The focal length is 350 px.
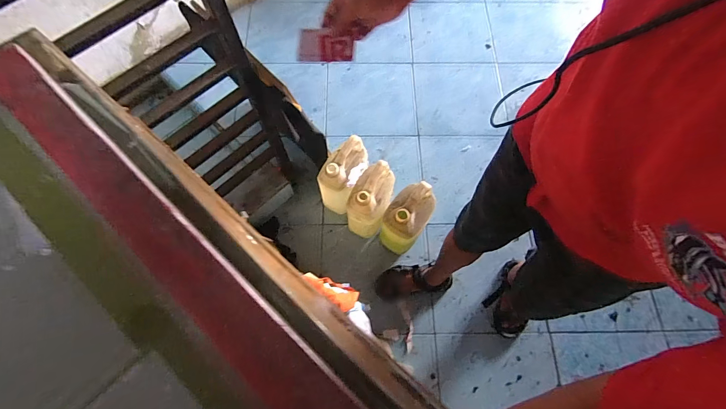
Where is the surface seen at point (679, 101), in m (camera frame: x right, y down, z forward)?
(0.213, -0.069, 0.233)

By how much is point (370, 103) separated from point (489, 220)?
980mm

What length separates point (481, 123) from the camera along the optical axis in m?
1.501

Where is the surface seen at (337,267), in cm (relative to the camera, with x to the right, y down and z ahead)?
(-9.5, 23.4, 128.9)

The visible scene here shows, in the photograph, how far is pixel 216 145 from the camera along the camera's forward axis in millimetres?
990

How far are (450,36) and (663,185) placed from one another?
1.643 meters

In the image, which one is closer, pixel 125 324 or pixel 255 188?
pixel 125 324

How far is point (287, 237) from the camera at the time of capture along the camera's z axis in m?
1.294

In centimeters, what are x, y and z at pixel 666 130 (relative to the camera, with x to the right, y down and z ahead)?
(21.7, -5.3, 24.7)

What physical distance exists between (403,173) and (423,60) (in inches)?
24.11

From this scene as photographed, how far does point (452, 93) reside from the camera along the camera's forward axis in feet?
5.179

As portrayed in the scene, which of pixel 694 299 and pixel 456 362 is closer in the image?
pixel 694 299

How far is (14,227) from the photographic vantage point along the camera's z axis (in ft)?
0.900

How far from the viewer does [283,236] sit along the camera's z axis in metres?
1.292

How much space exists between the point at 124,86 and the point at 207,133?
0.866 ft

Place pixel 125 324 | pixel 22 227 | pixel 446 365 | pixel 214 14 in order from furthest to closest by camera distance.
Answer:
pixel 446 365, pixel 214 14, pixel 22 227, pixel 125 324

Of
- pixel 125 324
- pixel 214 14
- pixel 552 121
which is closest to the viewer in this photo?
pixel 125 324

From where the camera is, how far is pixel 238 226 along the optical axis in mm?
509

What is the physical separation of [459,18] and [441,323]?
1435 millimetres

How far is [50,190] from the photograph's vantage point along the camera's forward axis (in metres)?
0.289

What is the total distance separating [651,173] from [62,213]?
47.0 cm

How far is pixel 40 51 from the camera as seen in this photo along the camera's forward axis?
0.388 metres

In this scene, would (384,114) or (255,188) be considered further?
(384,114)
